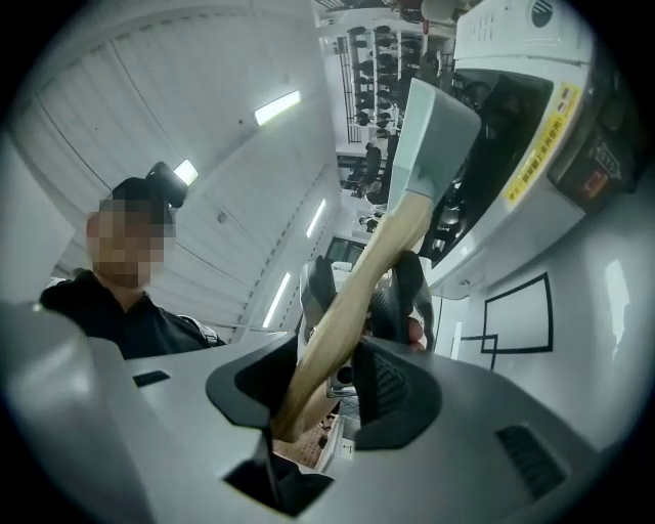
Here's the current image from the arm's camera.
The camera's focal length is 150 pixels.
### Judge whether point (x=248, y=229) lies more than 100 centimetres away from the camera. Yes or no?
yes

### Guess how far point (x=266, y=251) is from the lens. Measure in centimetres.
about 297.2 centimetres

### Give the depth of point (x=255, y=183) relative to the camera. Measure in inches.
about 86.2 inches

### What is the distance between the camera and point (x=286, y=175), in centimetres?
about 281.1 centimetres

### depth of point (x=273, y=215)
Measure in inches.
about 112.6 inches

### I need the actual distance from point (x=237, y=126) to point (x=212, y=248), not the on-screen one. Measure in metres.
about 1.682 metres

